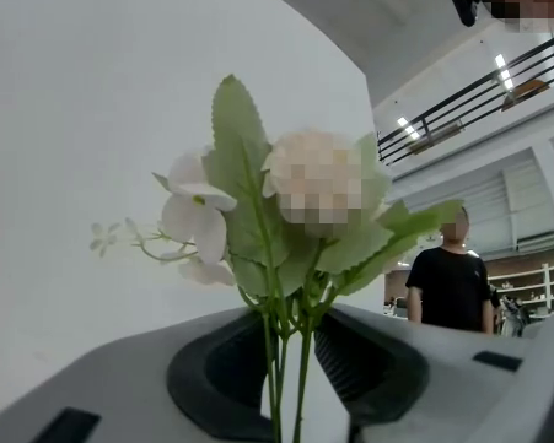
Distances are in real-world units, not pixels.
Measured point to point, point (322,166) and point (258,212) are 3.5 cm apart.
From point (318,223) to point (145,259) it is 21.8 cm.
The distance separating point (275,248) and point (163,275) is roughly 18.9 cm.
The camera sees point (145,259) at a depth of 19.9 cm.
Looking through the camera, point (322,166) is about 7.3 cm away.
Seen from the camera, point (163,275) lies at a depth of 20.5 cm.
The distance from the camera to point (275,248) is 8.6 cm.
